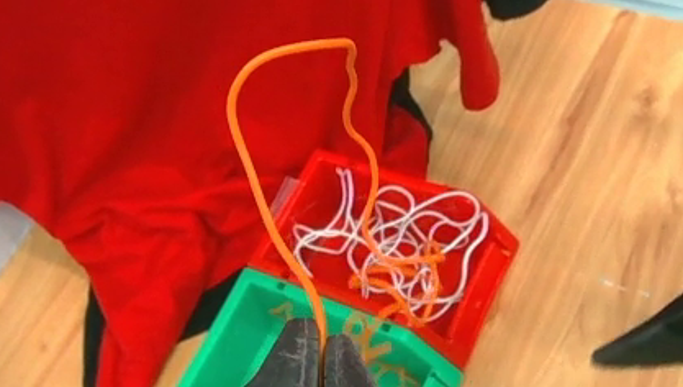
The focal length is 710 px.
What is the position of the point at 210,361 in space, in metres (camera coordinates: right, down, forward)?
(-0.099, 0.127, 0.523)

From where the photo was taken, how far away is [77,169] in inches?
24.06

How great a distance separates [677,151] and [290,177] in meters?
0.34

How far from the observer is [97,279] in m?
0.63

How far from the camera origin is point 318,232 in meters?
0.59

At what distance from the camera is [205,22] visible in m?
0.52

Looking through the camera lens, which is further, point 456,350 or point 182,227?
point 182,227

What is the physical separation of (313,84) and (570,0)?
1.084 ft

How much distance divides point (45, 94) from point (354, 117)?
0.24 m

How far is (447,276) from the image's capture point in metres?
0.56

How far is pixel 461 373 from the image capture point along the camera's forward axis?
0.53 metres

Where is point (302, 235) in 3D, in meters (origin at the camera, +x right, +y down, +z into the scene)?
(-0.033, 0.036, 0.592)

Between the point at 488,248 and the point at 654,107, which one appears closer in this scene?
the point at 488,248

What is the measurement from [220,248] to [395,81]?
0.691 ft

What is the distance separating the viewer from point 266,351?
23.28 inches

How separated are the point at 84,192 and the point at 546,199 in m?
0.41

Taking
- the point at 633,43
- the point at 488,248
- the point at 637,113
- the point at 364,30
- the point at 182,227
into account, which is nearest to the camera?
the point at 364,30

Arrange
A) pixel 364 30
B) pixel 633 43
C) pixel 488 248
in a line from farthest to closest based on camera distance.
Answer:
pixel 633 43
pixel 488 248
pixel 364 30

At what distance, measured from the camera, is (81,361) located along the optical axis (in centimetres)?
61.9

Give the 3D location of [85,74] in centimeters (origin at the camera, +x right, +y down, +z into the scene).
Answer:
(-19.4, -8.9, 54.0)

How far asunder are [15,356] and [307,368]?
24.01 inches

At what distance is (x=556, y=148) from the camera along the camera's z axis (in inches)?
25.67

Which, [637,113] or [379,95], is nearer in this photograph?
[379,95]
